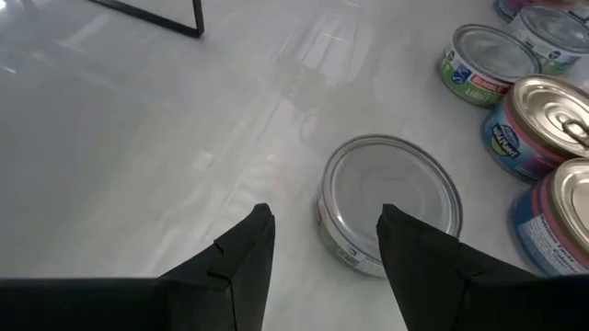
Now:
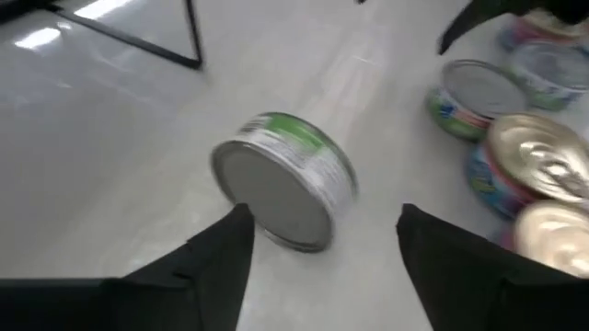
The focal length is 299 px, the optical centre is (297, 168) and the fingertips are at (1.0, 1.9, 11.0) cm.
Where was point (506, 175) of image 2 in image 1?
[532, 137]
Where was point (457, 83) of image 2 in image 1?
[469, 48]
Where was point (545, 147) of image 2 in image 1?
[564, 109]
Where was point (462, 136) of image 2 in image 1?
[476, 101]
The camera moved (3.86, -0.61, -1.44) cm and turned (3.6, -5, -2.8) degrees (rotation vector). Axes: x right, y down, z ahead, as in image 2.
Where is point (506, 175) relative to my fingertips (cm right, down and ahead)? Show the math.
Same point in image 1: (532, 137)
Lens distortion: small
Without the rotation = (532, 137) rotated by (-3.6, 5, 2.8) degrees = (577, 167)
Shift in x = 577 − 506 = 71 px
Pixels from centre = 577 − 297 = 280 px
Depth = (focal length × move right − pixels from centre × move ahead) / shift = (299 × 3.86 − 280 × (-1.44)) / 71 = (1154.14 − (-403.2)) / 71 = 1557.34 / 71 = 21.9 cm
Right of the camera ≈ 15.5 cm
Down from the camera ≈ 0.5 cm
Offset = (right, down, depth) − fingertips = (15.5, 0.5, 21.9) − (1.0, 1.9, 11.0) = (14.5, -1.4, 10.9) cm
Would closing now pinch that exact spot? no
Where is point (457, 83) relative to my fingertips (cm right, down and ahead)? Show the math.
Same point in image 1: (469, 48)
Lens distortion: small
Without the rotation = (469, 48) rotated by (-3.6, 5, 2.8) degrees = (507, 73)
Shift in x = 507 − 457 = 50 px
Pixels from centre = 507 − 297 = 210 px
Depth = (focal length × move right − pixels from centre × move ahead) / shift = (299 × 3.86 − 210 × (-1.44)) / 50 = (1154.14 − (-302.4)) / 50 = 1456.54 / 50 = 29.1 cm
Right of the camera ≈ 15.8 cm
Down from the camera ≈ -8.4 cm
Offset = (right, down, depth) − fingertips = (15.8, -8.4, 29.1) − (1.0, 1.9, 11.0) = (14.8, -10.3, 18.1) cm
Would closing now pinch that exact spot? no
